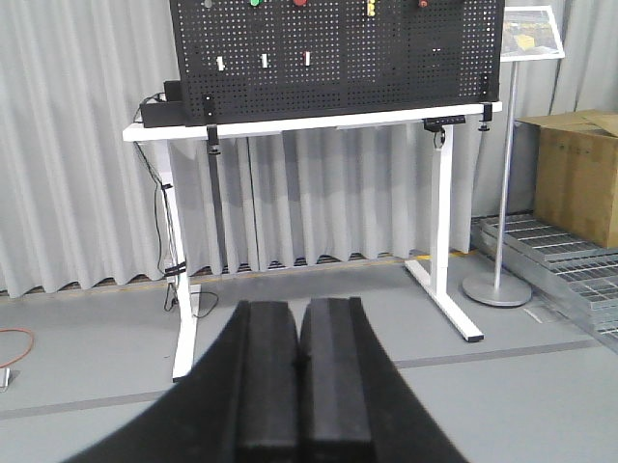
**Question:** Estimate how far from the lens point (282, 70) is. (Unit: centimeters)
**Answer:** About 140.5 centimeters.

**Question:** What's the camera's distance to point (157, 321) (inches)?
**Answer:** About 77.4 inches.

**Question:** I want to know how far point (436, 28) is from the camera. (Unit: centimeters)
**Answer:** About 143.5 centimeters.

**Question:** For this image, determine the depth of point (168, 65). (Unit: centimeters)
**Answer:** About 200.4 centimeters.

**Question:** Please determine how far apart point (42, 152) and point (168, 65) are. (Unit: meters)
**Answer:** About 0.672 meters.

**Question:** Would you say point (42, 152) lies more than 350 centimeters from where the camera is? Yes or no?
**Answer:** No.

